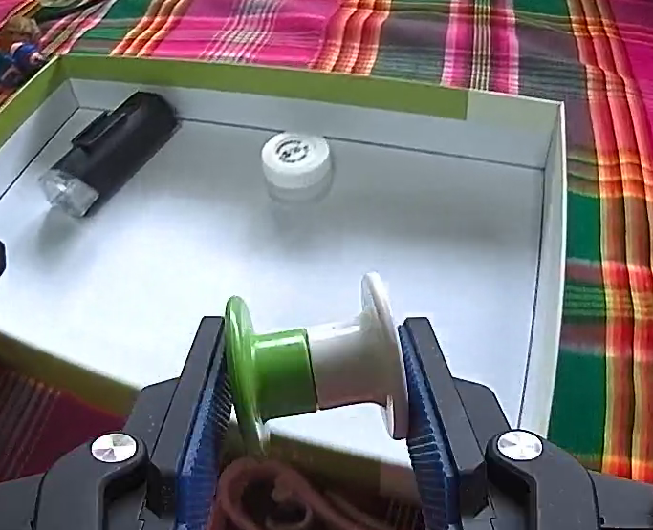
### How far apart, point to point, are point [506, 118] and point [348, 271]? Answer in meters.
0.086 meters

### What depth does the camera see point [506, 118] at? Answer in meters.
0.218 meters

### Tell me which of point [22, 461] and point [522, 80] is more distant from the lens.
point [522, 80]

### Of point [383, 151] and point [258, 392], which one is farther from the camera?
point [383, 151]

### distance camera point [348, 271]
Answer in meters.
0.209 meters

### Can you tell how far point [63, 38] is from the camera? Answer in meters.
0.343 meters

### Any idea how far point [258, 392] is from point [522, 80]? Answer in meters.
0.232 meters

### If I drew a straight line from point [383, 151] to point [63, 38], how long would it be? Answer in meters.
0.244 meters

